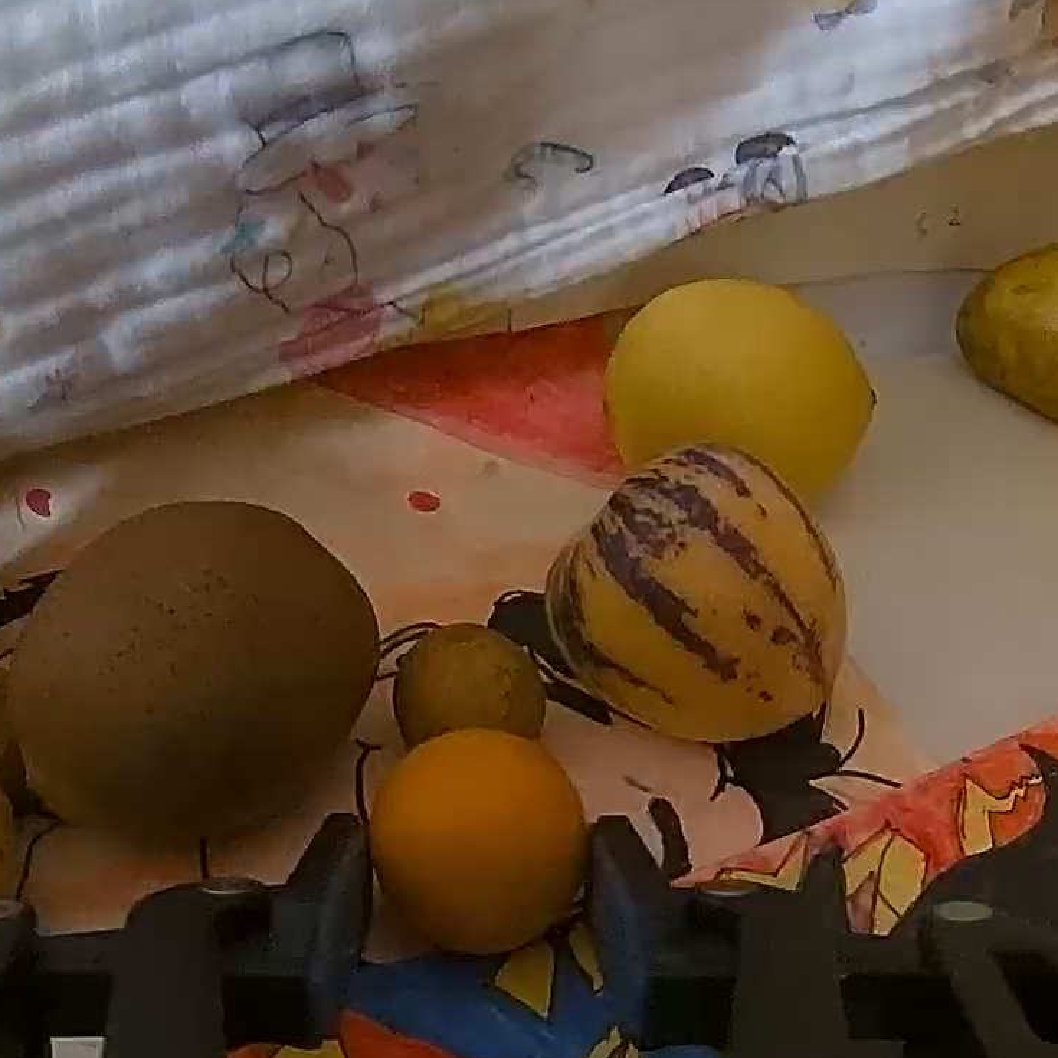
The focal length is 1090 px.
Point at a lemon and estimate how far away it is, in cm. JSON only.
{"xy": [724, 362], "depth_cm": 21.5}
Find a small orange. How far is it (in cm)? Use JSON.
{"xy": [477, 824], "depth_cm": 14.5}
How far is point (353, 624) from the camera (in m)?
0.18
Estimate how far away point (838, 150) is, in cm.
22.9
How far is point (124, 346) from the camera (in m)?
0.21
